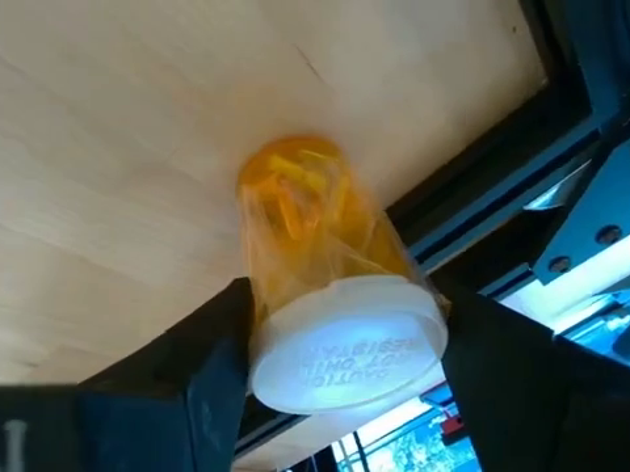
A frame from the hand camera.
| gripper line-up move for the orange medicine bottle at (306, 210) | left: 0.3 inches; up: 0.9 inches |
